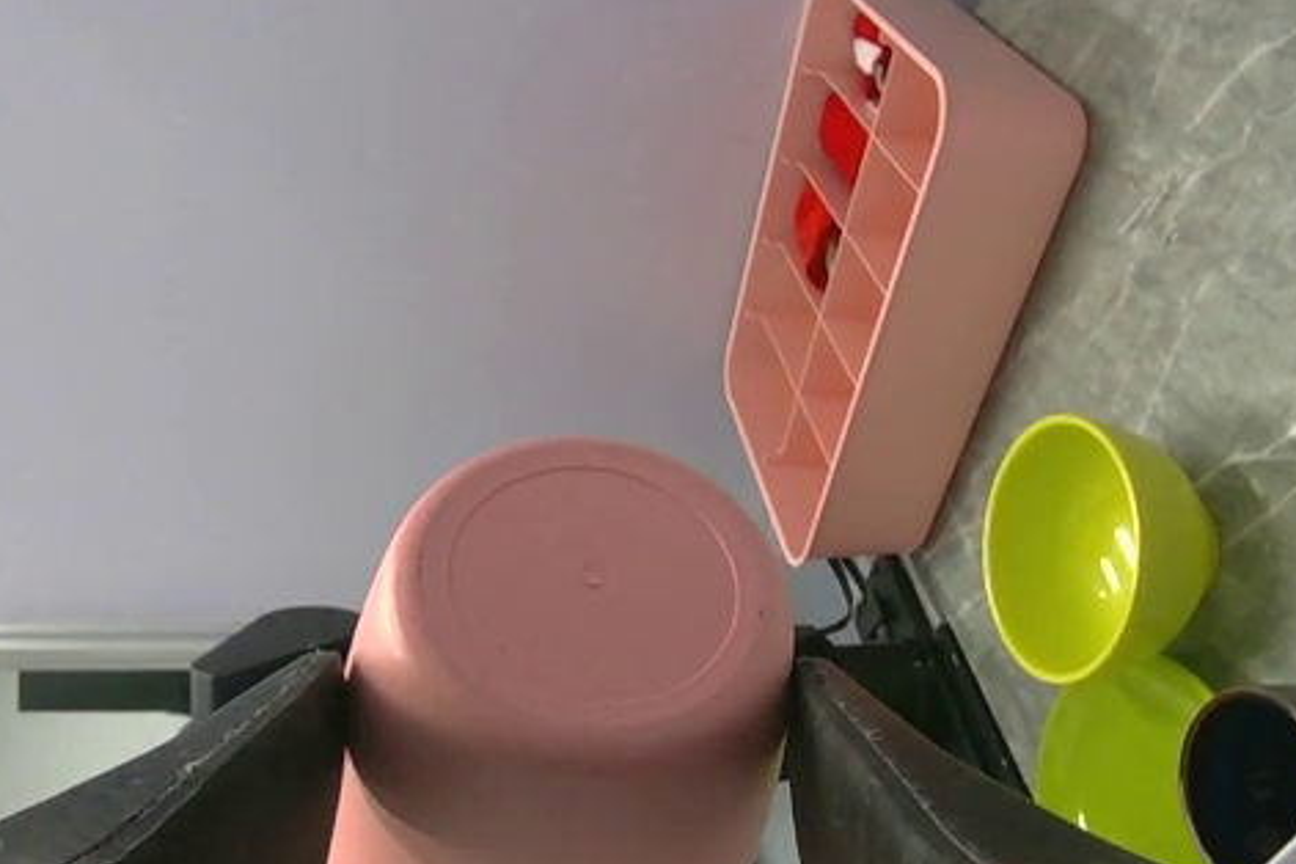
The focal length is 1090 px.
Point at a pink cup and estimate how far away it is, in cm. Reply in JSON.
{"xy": [573, 642], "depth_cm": 12.7}
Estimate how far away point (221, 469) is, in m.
0.866
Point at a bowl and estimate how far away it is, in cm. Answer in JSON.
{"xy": [1099, 543], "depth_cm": 47.5}
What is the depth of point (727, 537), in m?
0.140
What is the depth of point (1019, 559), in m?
0.498
